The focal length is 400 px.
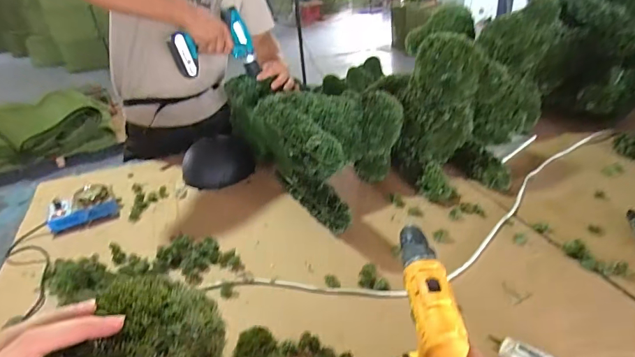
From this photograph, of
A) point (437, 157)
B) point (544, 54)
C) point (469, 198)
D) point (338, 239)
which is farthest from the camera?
point (544, 54)

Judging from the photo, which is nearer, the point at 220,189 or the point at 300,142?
the point at 300,142

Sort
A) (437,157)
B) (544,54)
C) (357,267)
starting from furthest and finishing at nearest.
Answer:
1. (544,54)
2. (437,157)
3. (357,267)

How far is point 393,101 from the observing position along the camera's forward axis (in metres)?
1.021

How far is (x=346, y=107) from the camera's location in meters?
1.009

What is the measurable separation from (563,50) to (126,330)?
4.917 ft

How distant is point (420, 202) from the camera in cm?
99.4

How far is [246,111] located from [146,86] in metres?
0.380

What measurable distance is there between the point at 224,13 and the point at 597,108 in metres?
1.197

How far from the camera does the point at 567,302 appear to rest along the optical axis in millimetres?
681

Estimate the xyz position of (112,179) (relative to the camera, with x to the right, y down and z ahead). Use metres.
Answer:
(-0.617, 0.002, 1.212)

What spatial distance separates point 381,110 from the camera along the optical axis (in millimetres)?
1015

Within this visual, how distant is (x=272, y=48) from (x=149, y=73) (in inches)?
16.28

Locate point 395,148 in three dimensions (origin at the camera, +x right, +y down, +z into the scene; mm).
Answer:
(220, -85, 1140)

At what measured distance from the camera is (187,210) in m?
1.073

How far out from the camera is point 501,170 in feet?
3.276

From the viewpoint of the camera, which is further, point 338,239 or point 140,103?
point 140,103

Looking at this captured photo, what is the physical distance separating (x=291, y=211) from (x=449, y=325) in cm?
62.1

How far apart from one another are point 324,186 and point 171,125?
674 millimetres

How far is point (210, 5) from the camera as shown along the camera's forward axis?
1.216 meters

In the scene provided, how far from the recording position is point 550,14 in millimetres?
1240

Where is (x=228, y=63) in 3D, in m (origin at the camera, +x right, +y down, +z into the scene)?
(-0.298, -0.387, 1.355)

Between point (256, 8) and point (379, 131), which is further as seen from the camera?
point (256, 8)
